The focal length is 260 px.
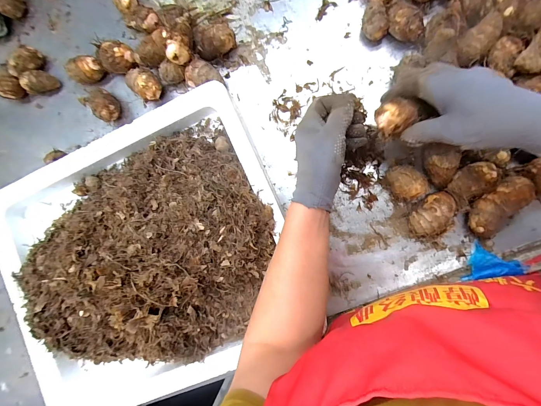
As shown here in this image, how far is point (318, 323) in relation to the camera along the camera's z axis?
30.3cm

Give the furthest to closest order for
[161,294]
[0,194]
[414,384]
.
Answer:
[0,194]
[161,294]
[414,384]

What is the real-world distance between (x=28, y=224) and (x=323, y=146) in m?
0.507

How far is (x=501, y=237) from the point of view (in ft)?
1.175

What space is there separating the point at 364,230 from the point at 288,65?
0.926 ft

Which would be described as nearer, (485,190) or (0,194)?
(485,190)

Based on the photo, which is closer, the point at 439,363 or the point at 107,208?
the point at 439,363

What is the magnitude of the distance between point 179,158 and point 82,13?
1.208 feet

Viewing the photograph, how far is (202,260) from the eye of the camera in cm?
32.8

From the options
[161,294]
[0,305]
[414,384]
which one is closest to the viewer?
[414,384]

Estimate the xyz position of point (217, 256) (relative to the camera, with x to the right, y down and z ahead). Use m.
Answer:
(-0.068, 0.068, 0.337)

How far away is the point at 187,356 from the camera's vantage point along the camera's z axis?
360mm

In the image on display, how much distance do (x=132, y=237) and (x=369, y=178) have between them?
33.6 cm

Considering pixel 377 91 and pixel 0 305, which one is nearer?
pixel 377 91

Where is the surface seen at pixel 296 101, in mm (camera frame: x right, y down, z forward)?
(40, -158, 408)

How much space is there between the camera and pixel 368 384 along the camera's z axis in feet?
0.537

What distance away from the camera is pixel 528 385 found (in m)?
0.147

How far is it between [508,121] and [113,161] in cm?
50.7

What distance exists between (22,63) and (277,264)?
0.558 metres

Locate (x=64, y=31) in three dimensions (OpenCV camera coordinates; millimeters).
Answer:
(-376, -313, 477)

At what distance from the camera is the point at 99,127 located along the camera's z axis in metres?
0.470

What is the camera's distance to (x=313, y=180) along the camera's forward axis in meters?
0.290

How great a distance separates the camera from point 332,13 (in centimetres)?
40.5
